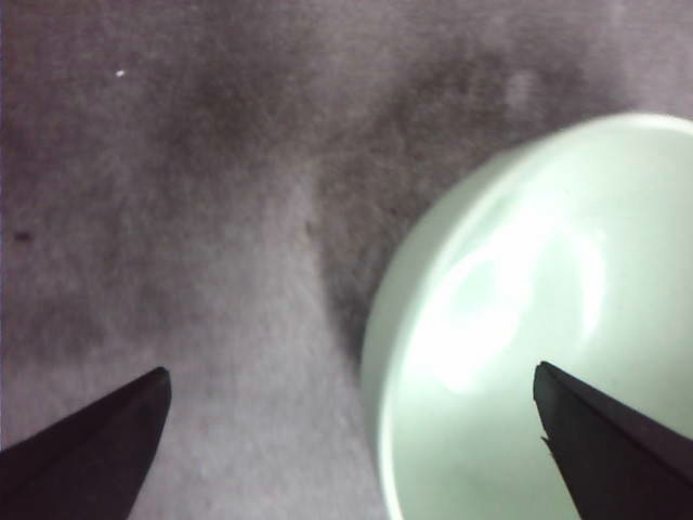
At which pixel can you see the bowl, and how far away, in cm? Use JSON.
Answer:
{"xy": [543, 324], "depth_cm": 17.9}

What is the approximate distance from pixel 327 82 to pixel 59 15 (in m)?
0.069

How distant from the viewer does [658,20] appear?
177 millimetres

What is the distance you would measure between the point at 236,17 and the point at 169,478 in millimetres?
134

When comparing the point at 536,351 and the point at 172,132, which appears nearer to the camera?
the point at 172,132

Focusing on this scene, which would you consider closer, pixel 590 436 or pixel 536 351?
pixel 590 436

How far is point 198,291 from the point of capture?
0.142 m

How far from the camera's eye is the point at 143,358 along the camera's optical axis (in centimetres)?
14.0

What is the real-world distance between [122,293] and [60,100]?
0.051m

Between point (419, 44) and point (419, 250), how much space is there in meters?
0.068

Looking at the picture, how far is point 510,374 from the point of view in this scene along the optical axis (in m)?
0.178

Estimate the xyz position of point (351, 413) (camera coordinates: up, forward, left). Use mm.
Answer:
(-52, 166, 1)

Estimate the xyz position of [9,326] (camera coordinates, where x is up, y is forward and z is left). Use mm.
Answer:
(-17, 128, 90)

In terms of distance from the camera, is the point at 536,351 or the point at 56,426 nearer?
the point at 56,426

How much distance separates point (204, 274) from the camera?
0.465ft

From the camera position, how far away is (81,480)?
89 mm

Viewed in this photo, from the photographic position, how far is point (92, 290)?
133mm

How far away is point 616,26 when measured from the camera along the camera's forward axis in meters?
0.172
